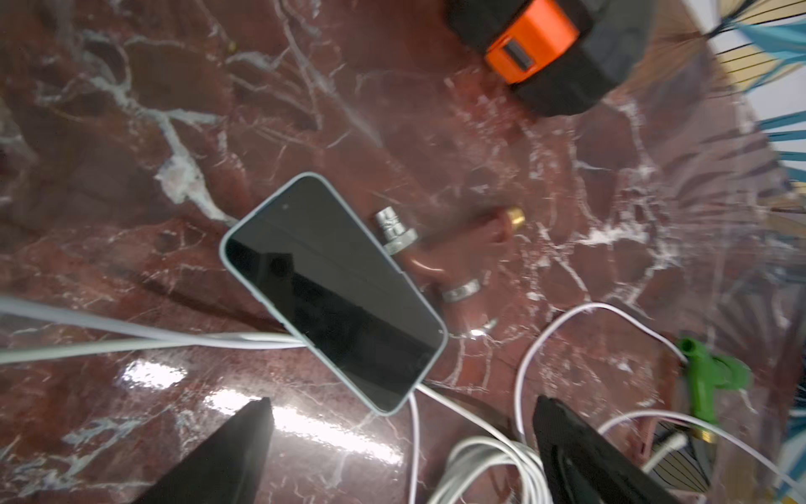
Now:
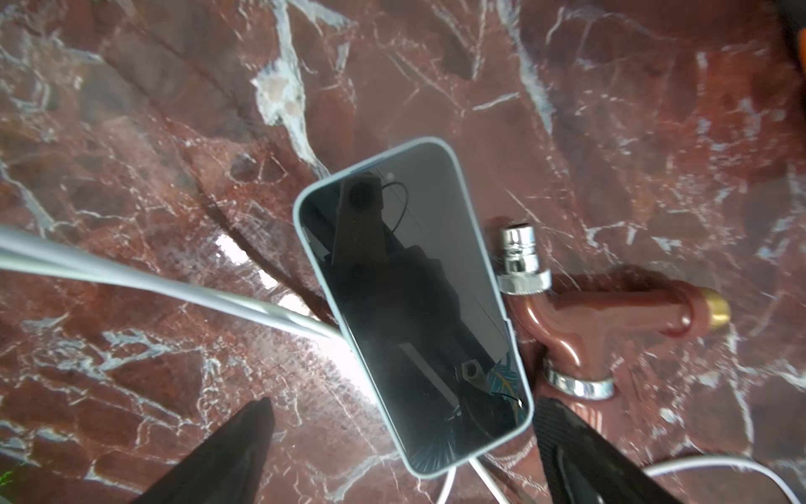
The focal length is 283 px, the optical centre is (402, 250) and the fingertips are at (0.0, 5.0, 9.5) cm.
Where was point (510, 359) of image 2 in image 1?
[418, 301]
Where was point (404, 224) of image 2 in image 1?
[306, 234]
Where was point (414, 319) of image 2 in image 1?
[342, 298]
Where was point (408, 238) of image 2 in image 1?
[313, 244]
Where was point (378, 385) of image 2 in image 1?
[334, 362]
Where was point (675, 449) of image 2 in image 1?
[548, 316]
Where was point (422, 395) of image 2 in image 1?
[367, 353]
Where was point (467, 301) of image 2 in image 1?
[372, 272]
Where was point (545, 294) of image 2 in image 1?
[416, 245]
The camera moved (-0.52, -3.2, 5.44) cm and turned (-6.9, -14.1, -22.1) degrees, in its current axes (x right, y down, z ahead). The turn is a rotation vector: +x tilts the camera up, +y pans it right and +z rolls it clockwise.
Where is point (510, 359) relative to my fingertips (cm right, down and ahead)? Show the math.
Match in image 1: (418, 301)
Lens distortion: small
Without the rotation = (418, 301) rotated by (6.9, 14.1, 22.1) degrees = (473, 284)
Parallax in y = 284 - 359 = -75 px
Pixels from centre = 284 - 250 = 34 px
Depth = (focal length · move down - pixels from centre · move ahead) / parallax = (283 · (-3.2) - 34 · 5.44) / (-75) = (-905.6 - 184.96) / (-75) = -1090.56 / (-75) = 14.5 cm
Right of the camera ≈ 5.6 cm
Down from the camera ≈ 5.2 cm
Offset = (right, down, depth) - fingertips = (5.6, 5.2, 14.5) - (0.0, 5.0, 9.5) = (5.6, 0.2, 5.0) cm
Between the fingers? no
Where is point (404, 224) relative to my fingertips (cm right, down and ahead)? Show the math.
Match in image 1: (306, 234)
Lens distortion: small
Without the rotation = (306, 234) rotated by (6.9, 14.1, 22.1) degrees = (395, 180)
Parallax in y = 180 - 224 = -44 px
Pixels from centre = 180 - 250 = -70 px
Depth = (focal length · move down - pixels from centre · move ahead) / parallax = (283 · (-3.2) - (-70) · 5.44) / (-44) = (-905.6 - (-380.8)) / (-44) = -524.8 / (-44) = 11.9 cm
Right of the camera = (x - centre x) · depth / focal length = (404 - 402) · 11.9 / 283 = 0.1 cm
Down from the camera = (y - centre y) · depth / focal length = (224 - 250) · 11.9 / 283 = -1.1 cm
Offset = (right, down, depth) - fingertips = (0.1, -1.1, 11.9) - (0.0, 5.0, 9.5) = (0.1, -6.1, 2.4) cm
Between the fingers? no
